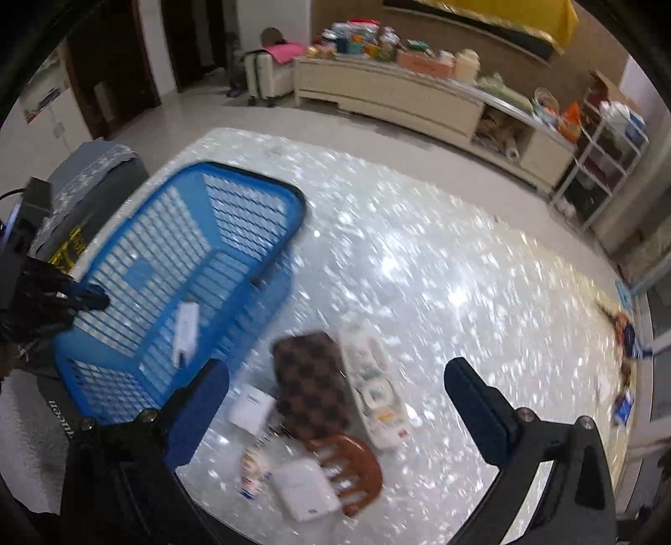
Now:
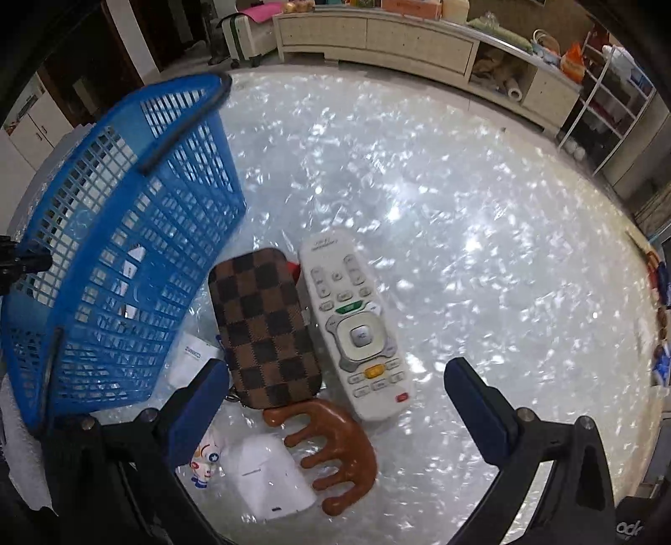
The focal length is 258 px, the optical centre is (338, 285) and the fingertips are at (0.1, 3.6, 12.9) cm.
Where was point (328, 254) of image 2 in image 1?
[357, 336]
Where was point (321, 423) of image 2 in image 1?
[346, 450]
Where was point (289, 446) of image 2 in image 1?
[323, 466]
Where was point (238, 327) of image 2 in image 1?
[294, 385]
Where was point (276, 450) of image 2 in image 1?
[315, 469]
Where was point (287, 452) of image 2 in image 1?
[322, 470]
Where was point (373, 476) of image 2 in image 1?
[380, 488]
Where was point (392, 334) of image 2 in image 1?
[398, 393]
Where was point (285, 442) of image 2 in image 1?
[320, 463]
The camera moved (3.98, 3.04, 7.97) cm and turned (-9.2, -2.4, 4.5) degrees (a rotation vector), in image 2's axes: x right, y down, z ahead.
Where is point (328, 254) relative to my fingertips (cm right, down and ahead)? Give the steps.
In image 1: (357, 336)
Lens distortion: small
With the camera's turn undone = (357, 336) rotated by (9.2, 2.4, -4.5) degrees = (370, 292)
Disparity in x = 370 - 328 = 42 px
Pixels from centre = 370 - 338 = 32 px
Depth = (focal length * move right - pixels from centre * move ahead) / disparity = (258 * 3.98 - 32 * 7.97) / 42 = (1026.84 - 255.04) / 42 = 771.8 / 42 = 18.4 cm
Right of the camera = (x - centre x) * depth / focal length = (328 - 338) * 18.4 / 258 = -0.7 cm
Down from the camera = (y - centre y) * depth / focal length = (254 - 285) * 18.4 / 258 = -2.2 cm
Offset = (right, down, depth) - fingertips = (-0.7, -2.2, 18.4) - (0.1, 3.6, 12.9) = (-0.8, -5.8, 5.5) cm
If I closed now, would that point be between the fingertips? no
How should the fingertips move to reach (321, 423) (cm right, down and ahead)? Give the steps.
In image 1: (346, 450)
Lens distortion: too large to triangulate
Depth ~ 15.3 cm
Right of the camera ~ -1.1 cm
Down from the camera ~ 9.2 cm
Offset = (right, down, depth) - fingertips = (-1.1, 9.2, 15.3) - (0.1, 3.6, 12.9) = (-1.2, 5.6, 2.4) cm
If I closed now, would that point be between the fingertips? no
